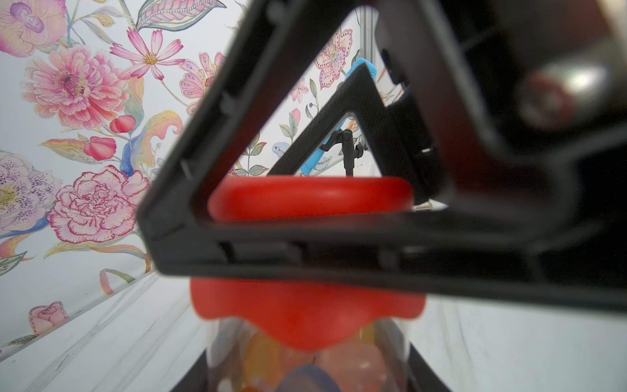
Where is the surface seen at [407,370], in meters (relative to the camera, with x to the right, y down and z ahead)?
(0.027, 0.047, 0.065)

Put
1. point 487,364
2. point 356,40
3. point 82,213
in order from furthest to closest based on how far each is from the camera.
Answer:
point 356,40 → point 82,213 → point 487,364

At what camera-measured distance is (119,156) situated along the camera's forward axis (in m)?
0.403

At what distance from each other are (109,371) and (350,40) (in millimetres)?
878

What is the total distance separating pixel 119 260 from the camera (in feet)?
1.502

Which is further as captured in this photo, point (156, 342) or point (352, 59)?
point (352, 59)

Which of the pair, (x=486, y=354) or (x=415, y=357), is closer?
(x=415, y=357)

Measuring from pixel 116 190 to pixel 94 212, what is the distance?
0.167 feet

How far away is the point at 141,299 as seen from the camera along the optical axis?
0.422 m

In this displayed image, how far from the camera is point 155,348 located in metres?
0.347

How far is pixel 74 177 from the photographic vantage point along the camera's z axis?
14.71 inches

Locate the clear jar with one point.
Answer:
(305, 362)

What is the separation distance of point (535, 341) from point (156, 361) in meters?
0.528

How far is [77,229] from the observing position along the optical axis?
0.399 m

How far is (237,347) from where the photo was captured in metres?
0.074

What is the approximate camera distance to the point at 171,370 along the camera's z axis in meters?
0.321

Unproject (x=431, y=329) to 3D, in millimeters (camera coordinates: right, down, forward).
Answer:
(168, 177, 321)

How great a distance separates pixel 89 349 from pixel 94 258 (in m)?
0.152
